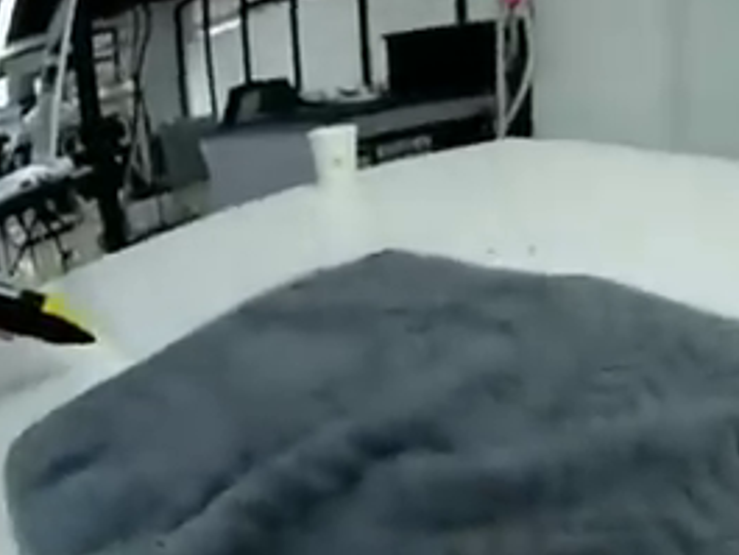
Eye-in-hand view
(1) Relative to the camera, is the folded grey towel located at (422, 511) nearer than the white paper cup located at (336, 151)?
Solution: Yes.
(2) From this vantage point, how far off is point (673, 18), in inches? Round it.
Solution: 85 in.
(3) Along the camera's viewing axis, how much farther is point (732, 20) than point (369, 358), in inches? Round it.
Solution: 67 in.
